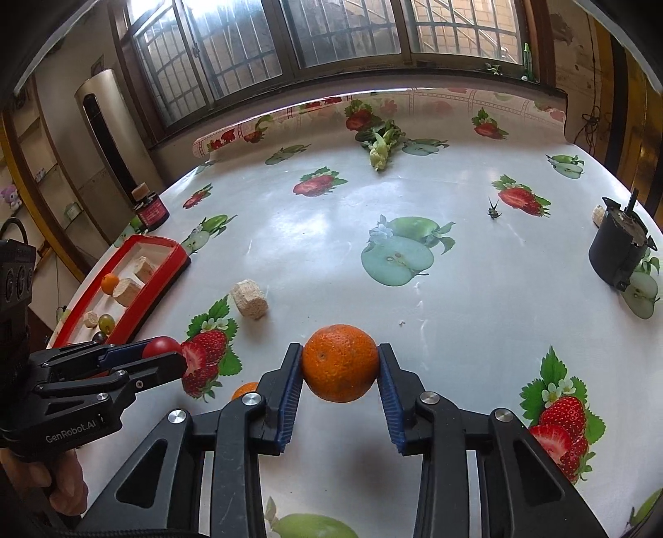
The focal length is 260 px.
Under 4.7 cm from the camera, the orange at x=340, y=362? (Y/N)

N.

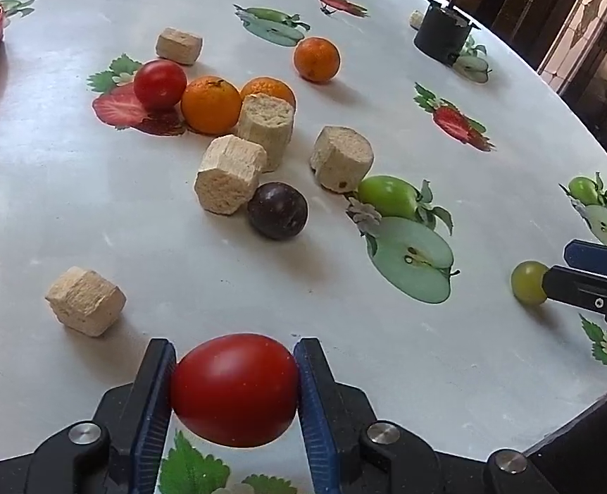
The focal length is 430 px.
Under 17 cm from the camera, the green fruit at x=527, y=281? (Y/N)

N.

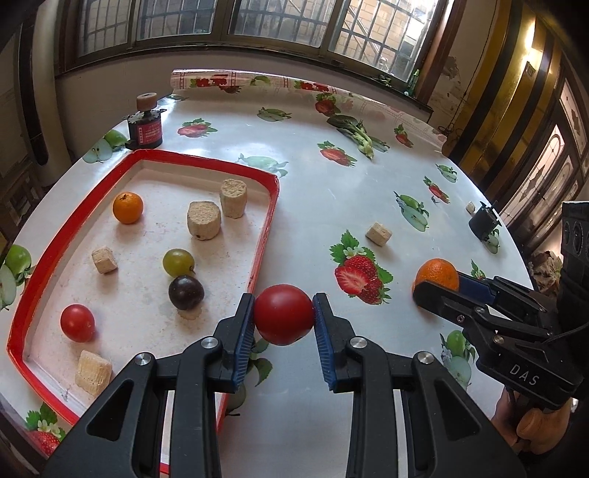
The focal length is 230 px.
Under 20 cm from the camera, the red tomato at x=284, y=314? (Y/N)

Y.

